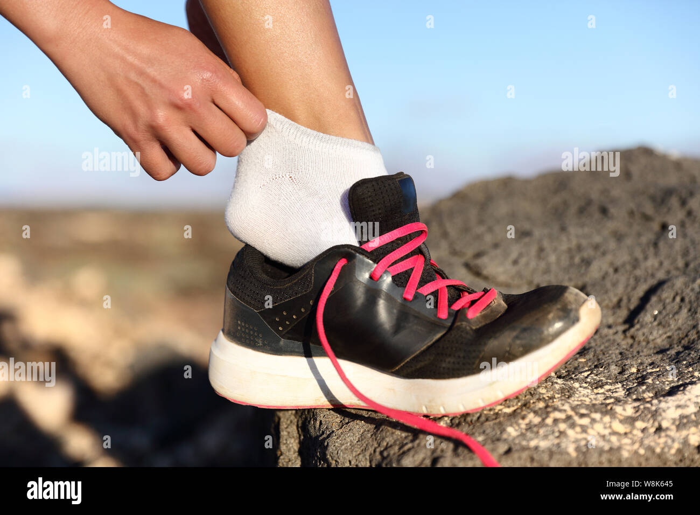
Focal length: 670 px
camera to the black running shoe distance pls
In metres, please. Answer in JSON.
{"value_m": 0.441}

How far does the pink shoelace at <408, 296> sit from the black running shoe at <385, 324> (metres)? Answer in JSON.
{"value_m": 0.024}

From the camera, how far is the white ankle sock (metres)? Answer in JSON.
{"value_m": 0.478}

